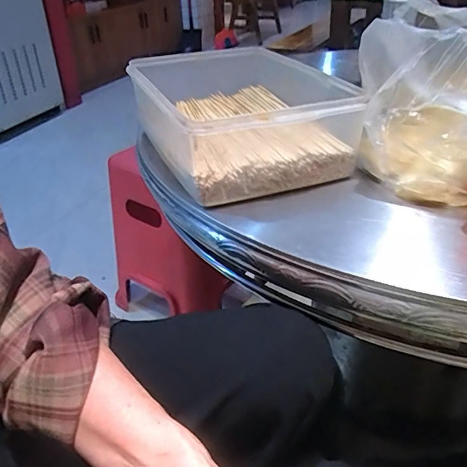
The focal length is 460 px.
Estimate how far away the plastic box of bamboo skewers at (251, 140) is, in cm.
53.2
